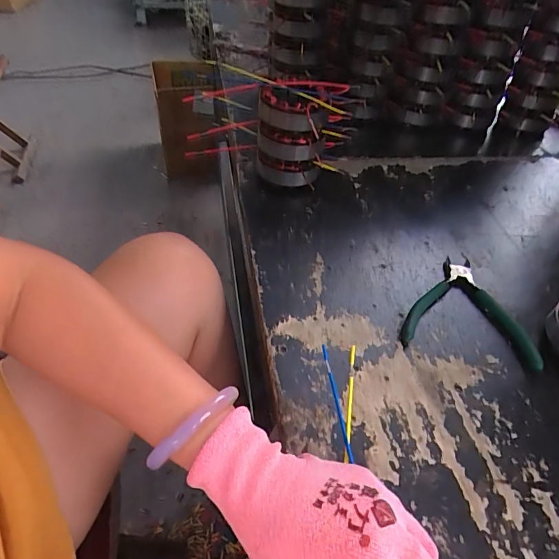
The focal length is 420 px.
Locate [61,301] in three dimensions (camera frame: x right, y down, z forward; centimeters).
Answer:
(-14.6, 1.5, 28.3)

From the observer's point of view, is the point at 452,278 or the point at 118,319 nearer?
the point at 118,319

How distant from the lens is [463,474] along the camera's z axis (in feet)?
1.087

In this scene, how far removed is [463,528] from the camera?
0.995ft

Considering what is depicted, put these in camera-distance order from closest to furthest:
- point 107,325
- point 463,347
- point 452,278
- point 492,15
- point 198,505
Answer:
point 107,325, point 463,347, point 452,278, point 492,15, point 198,505

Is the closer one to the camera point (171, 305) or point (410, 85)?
point (171, 305)

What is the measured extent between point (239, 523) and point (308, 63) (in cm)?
69.7

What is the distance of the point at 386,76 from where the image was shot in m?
0.675

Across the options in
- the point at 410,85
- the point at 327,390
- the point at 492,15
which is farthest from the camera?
the point at 410,85

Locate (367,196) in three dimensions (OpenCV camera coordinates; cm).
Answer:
(12.1, -11.5, 58.4)

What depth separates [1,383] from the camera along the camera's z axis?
390 millimetres

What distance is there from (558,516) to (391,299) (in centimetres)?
22.6

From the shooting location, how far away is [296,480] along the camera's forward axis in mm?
235

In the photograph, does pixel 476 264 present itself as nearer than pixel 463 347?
No

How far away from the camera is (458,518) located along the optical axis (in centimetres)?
30.9

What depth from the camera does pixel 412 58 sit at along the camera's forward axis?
2.144 feet

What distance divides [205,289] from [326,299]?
12.9cm

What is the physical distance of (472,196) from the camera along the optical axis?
0.615 m

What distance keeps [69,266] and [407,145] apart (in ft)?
1.994

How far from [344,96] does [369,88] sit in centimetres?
18.9

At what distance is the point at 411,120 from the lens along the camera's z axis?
0.715m

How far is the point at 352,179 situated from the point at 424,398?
0.336 metres

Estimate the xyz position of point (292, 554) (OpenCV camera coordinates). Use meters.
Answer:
(0.006, 0.137, 0.210)
